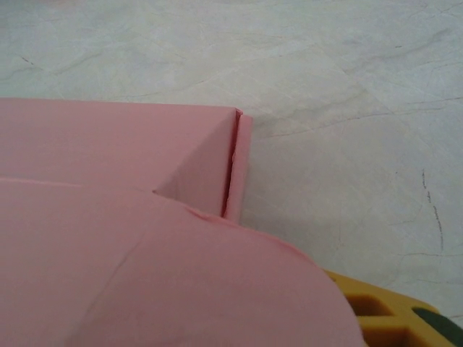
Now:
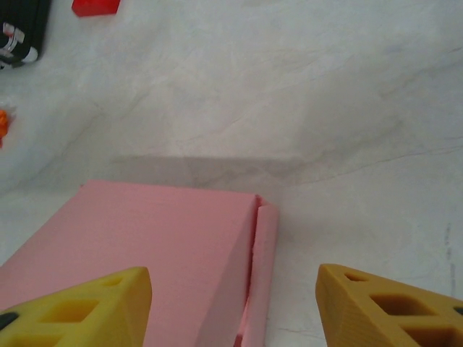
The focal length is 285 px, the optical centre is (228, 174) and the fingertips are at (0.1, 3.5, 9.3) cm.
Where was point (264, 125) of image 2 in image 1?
[232, 86]
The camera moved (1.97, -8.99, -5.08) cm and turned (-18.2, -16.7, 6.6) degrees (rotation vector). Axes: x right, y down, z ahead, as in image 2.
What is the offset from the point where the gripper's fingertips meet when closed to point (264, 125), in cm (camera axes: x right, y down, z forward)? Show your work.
In image 1: (232, 86)
Lens distortion: small
Corrected for the turn = (232, 86) rotated by (18.2, 16.7, -6.6) degrees = (308, -42)
Disparity in y = -42 - 125 = -167 px
Pixels from centre = -42 - 174 = -216 px
Depth = (focal length * move down - pixels from centre * move ahead) / disparity = (285 * (-8.99) - (-216) * (-5.08)) / (-167) = (-2562.15 - 1097.28) / (-167) = -3659.43 / (-167) = 21.9 cm
Right of the camera = (x - centre x) * depth / focal length = (264 - 228) * 21.9 / 285 = 2.8 cm
Down from the camera = (y - centre y) * depth / focal length = (125 - 174) * 21.9 / 285 = -3.8 cm
Offset = (right, down, depth) - fingertips = (2.8, -3.8, 21.9) - (0.1, 3.5, 9.3) = (2.7, -7.3, 12.6) cm
Between the fingers? no
